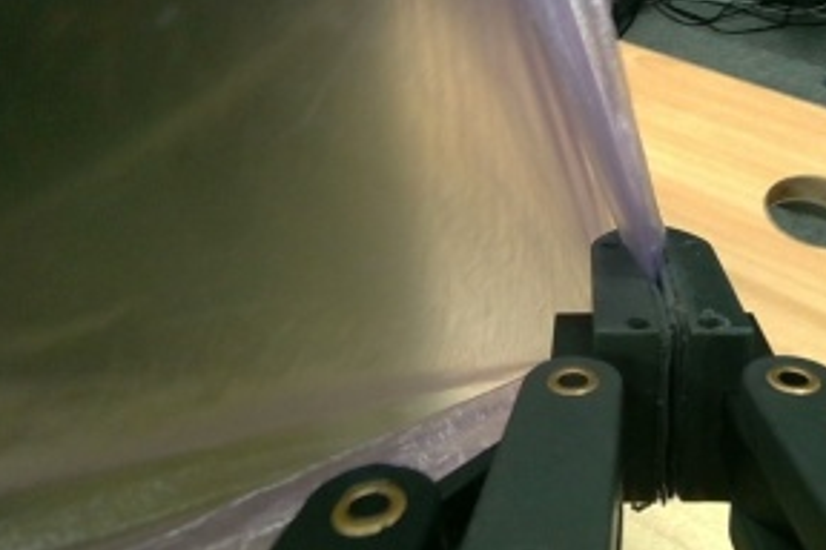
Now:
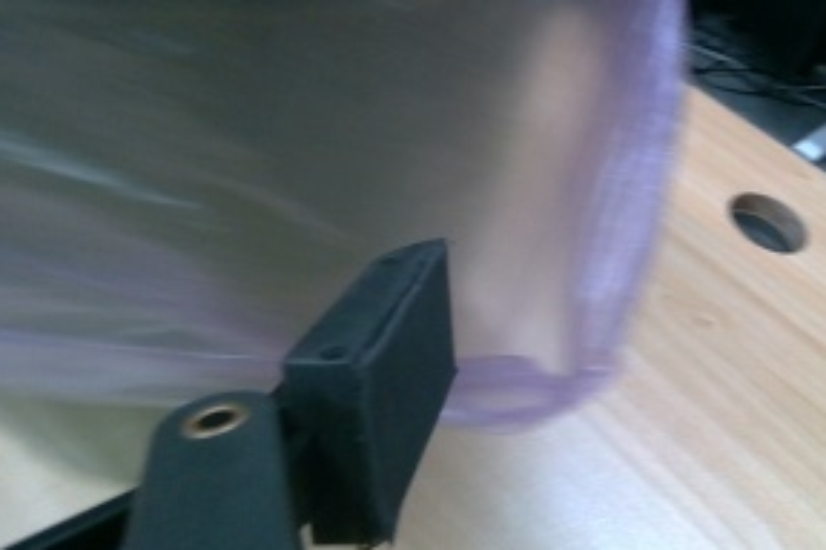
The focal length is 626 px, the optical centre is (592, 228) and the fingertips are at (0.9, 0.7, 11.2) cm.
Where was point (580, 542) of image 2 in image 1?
out of view
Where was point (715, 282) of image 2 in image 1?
[770, 312]
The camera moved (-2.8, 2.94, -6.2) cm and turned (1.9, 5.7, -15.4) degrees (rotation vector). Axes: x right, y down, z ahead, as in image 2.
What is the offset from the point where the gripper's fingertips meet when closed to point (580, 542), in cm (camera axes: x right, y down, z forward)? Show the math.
Same point in image 1: out of view, so can't triangulate
Depth ≈ 21.0 cm
Right of the camera = (x - centre x) · depth / focal length = (580 - 592) · 21.0 / 626 = -0.4 cm
Down from the camera = (y - centre y) · depth / focal length = (542 - 228) · 21.0 / 626 = 10.5 cm
Offset = (right, down, depth) - fingertips = (-0.4, 10.5, 21.0) - (0.9, 0.7, 11.2) = (-1.3, 9.8, 9.8) cm
If I closed now, would that point be between the fingertips? no
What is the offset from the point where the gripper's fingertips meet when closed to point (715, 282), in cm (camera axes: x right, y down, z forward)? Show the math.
Same point in image 1: (770, 312)
Lens distortion: small
Without the rotation = (770, 312) rotated by (-1.9, -5.7, 15.4) degrees = (675, 366)
Shift in y = 366 - 282 = 84 px
Pixels from centre = 366 - 228 = 138 px
Depth = (focal length · move down - pixels from centre · move ahead) / shift = (626 · 2.94 - 138 · (-6.2)) / 84 = (1840.44 - (-855.6)) / 84 = 2696.04 / 84 = 32.1 cm
Right of the camera = (x - centre x) · depth / focal length = (715 - 592) · 32.1 / 626 = 6.3 cm
Down from the camera = (y - centre y) · depth / focal length = (282 - 228) · 32.1 / 626 = 2.8 cm
Offset = (right, down, depth) - fingertips = (6.3, 2.8, 32.1) - (0.9, 0.7, 11.2) = (5.4, 2.1, 20.9) cm
If I closed now, would that point be between the fingertips? no
